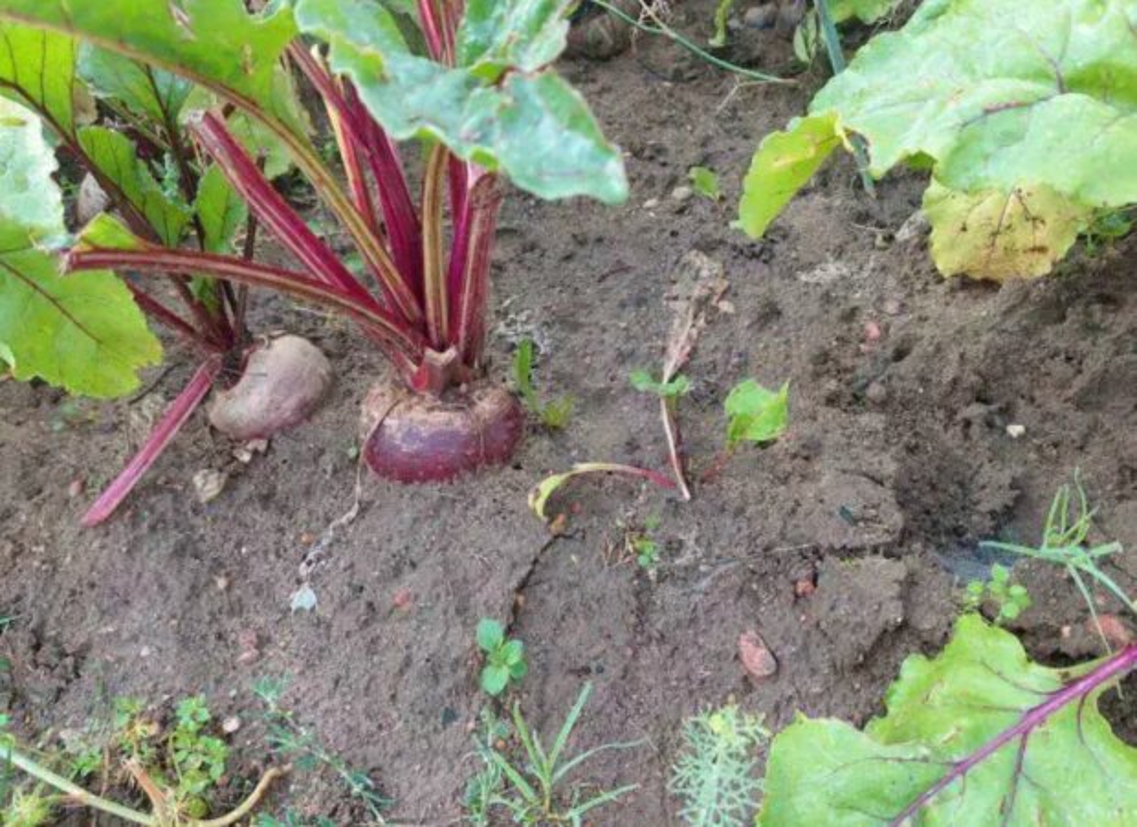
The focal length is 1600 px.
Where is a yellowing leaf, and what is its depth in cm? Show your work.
Location: (1002, 230)
Opposite edges: (932, 231), (1086, 224)
Size in pixels = sqrt((1086 - 932)^2 + (231 - 224)^2) = 154 px
True size ≈ 8.3 cm
Distance = focal length * true size / size in pixels = 1600 * 8.3 / 154 = 86.2 cm
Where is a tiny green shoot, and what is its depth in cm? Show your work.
Location: (529, 393)
Opposite edges: (516, 351), (560, 428)
Size in pixels = sqrt((560 - 516)^2 + (428 - 351)^2) = 89 px
True size ≈ 4.6 cm
Distance = focal length * true size / size in pixels = 1600 * 4.6 / 89 = 82.7 cm
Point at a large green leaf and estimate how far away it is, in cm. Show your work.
Location: (134, 182)
Opposite edges: (87, 127), (180, 239)
Size in pixels = sqrt((180 - 87)^2 + (239 - 127)^2) = 146 px
True size ≈ 7.4 cm
Distance = focal length * true size / size in pixels = 1600 * 7.4 / 146 = 81.1 cm
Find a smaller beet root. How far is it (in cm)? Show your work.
Location: (439, 431)
Opposite edges: (365, 439), (523, 424)
Size in pixels = sqrt((523 - 365)^2 + (439 - 424)^2) = 159 px
True size ≈ 8.0 cm
Distance = focal length * true size / size in pixels = 1600 * 8.0 / 159 = 80.5 cm
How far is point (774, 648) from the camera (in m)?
0.760
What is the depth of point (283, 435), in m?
0.855
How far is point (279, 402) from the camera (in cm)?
84.9
